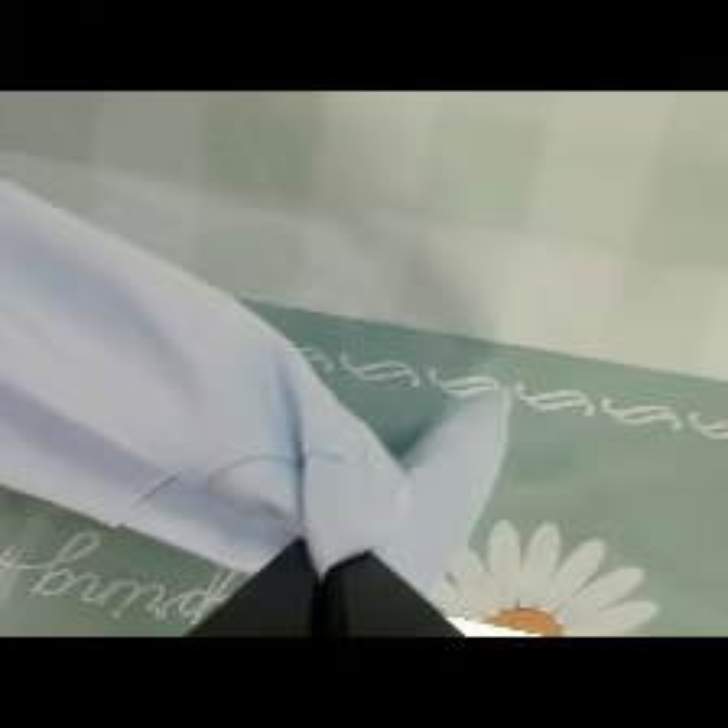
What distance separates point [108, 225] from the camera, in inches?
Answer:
11.4 inches
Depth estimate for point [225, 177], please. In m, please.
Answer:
0.283 meters
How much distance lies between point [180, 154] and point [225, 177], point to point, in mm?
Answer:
19 millimeters
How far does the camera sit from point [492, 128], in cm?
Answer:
27.4 centimeters
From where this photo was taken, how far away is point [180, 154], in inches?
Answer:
11.1 inches
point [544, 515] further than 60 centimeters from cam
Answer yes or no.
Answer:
no
